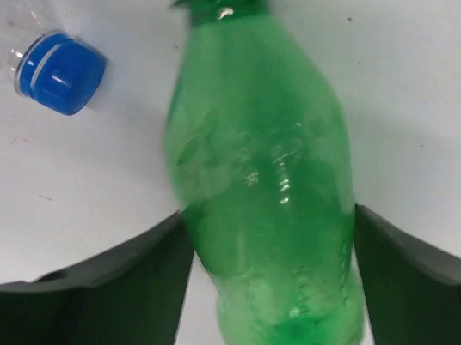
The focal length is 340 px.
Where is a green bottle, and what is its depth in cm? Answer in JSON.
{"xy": [256, 145], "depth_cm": 10.2}
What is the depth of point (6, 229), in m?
0.247
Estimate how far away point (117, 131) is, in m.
0.172
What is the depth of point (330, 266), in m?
0.115
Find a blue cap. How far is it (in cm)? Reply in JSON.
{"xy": [60, 72], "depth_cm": 13.4}
